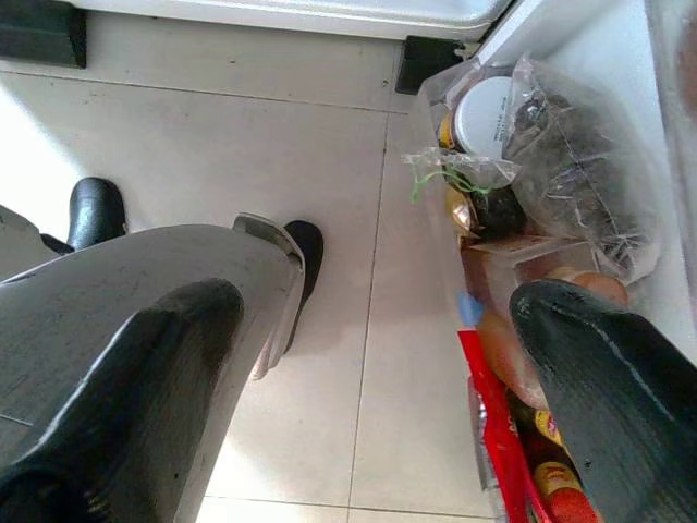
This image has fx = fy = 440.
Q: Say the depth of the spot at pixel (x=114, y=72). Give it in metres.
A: It's about 0.589 metres away.
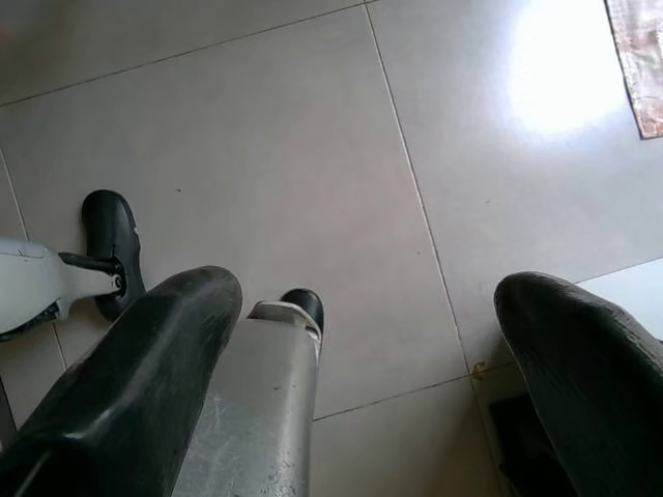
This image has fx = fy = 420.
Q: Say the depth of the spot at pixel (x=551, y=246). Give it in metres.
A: It's about 0.630 metres away.
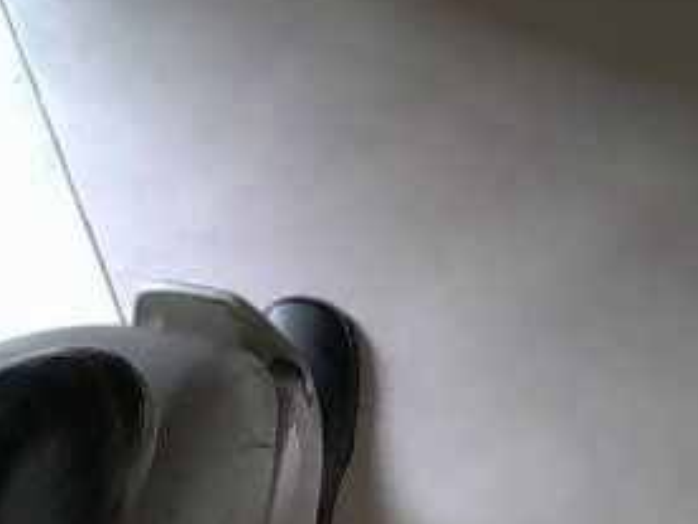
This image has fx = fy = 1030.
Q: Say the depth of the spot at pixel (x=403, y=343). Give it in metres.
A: It's about 0.621 metres away.
